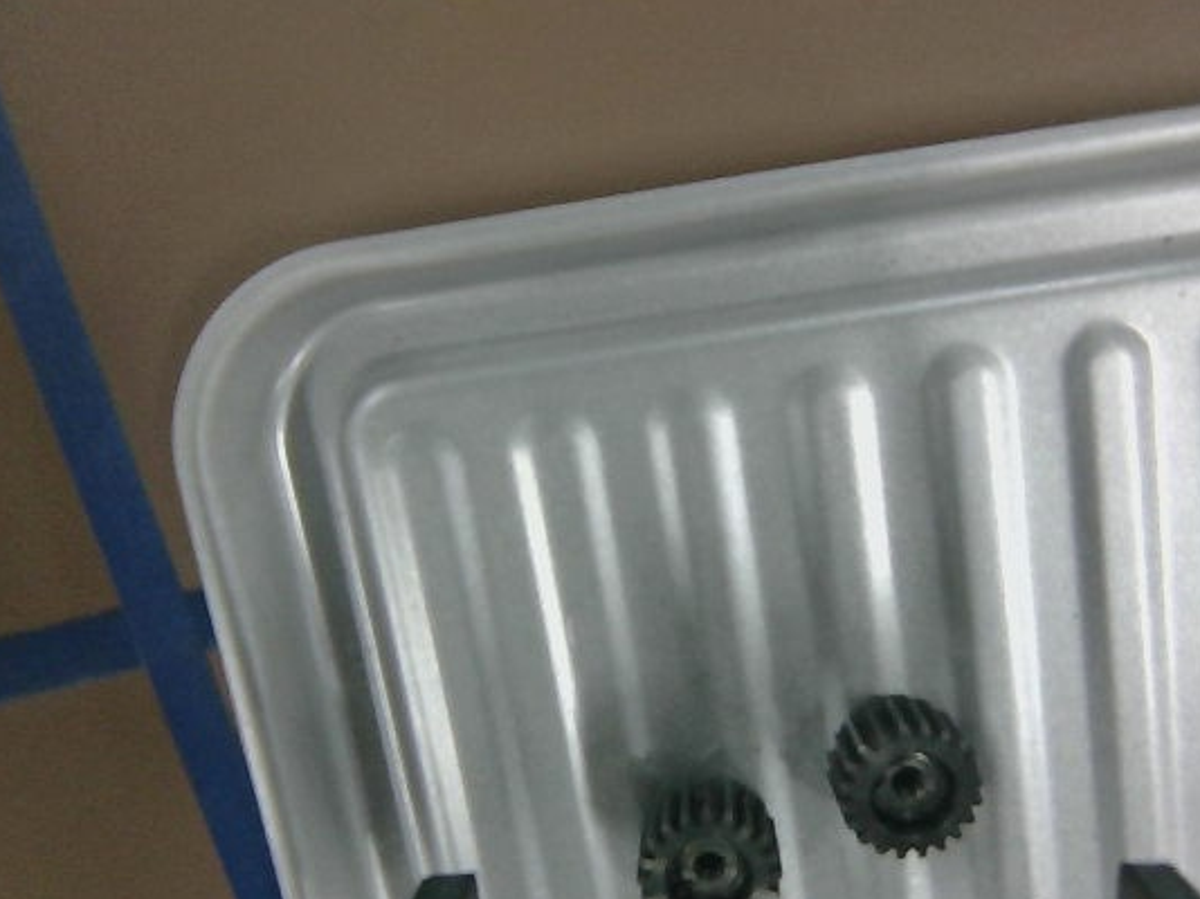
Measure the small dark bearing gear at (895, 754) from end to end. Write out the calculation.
True size ≈ 2.3 cm
Opposite edges: (873, 698), (932, 846)
Size in the image = √((932 − 873)² + (846 − 698)²) = 159 px
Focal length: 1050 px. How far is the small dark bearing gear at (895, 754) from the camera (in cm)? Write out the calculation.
Depth = focal length × true size ÷ size in the image = 1050 × 2.3 ÷ 159 = 15.2 cm
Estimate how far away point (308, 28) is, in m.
0.145
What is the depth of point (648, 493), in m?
0.155
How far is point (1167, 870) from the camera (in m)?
0.139
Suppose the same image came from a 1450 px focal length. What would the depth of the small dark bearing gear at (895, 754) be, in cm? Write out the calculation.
Depth = focal length × true size ÷ size in the image = 1450 × 2.3 ÷ 159 = 21.0 cm
